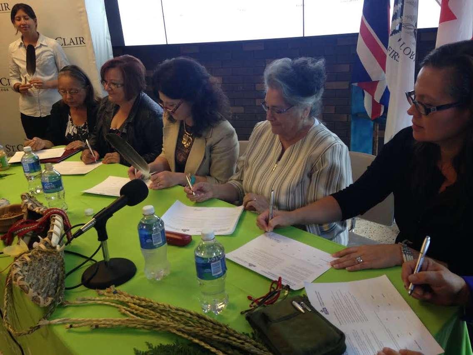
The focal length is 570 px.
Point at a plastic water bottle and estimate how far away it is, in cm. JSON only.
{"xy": [211, 272], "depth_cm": 126.8}
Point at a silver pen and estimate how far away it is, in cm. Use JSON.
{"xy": [420, 260], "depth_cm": 132.1}
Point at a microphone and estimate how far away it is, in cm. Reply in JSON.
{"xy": [125, 199], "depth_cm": 137.0}
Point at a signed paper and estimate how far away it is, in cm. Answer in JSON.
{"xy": [282, 259], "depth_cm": 149.0}
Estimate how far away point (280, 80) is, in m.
1.907
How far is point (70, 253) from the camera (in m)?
1.596
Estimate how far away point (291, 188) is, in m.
1.883
